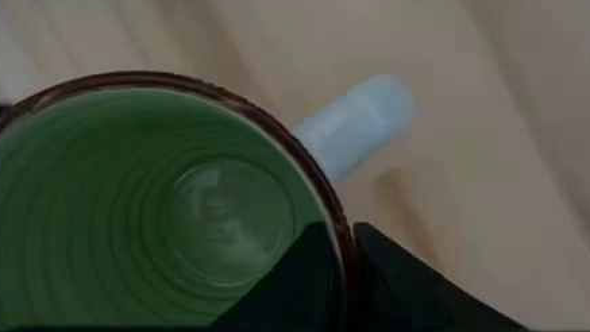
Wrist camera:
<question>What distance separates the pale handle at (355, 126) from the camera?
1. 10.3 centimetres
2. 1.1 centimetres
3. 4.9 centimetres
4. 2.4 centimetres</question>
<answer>1. 10.3 centimetres</answer>
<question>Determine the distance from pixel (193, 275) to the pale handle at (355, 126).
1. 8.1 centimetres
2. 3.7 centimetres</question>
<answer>1. 8.1 centimetres</answer>
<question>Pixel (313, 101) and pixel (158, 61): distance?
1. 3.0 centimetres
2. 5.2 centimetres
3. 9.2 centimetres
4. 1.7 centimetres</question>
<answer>3. 9.2 centimetres</answer>
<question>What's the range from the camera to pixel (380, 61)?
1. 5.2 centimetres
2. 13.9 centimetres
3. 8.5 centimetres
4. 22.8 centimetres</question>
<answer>4. 22.8 centimetres</answer>
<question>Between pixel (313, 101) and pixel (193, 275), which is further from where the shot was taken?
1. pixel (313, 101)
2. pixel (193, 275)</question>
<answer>1. pixel (313, 101)</answer>
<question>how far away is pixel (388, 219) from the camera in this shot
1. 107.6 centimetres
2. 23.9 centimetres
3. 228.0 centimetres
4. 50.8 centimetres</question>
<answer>2. 23.9 centimetres</answer>
